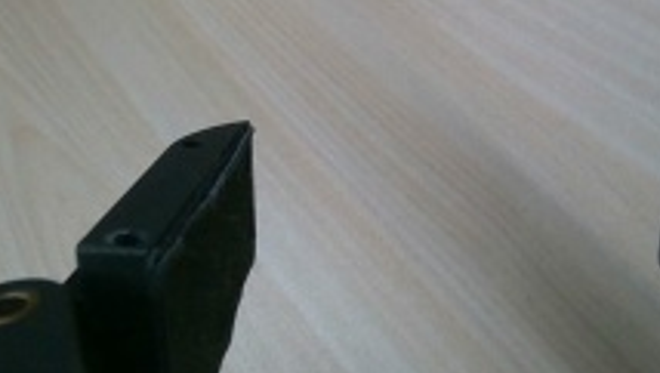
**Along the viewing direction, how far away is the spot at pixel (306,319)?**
The depth is 6.8 inches.

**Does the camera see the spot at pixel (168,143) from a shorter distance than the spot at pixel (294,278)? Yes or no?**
no

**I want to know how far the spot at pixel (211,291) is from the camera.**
Roughly 3.3 inches from the viewpoint.

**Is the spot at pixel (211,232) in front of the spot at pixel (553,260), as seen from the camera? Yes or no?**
yes

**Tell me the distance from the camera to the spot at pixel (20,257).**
Looks like 8.6 inches.

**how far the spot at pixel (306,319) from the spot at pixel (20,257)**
That's roughly 4.0 inches.

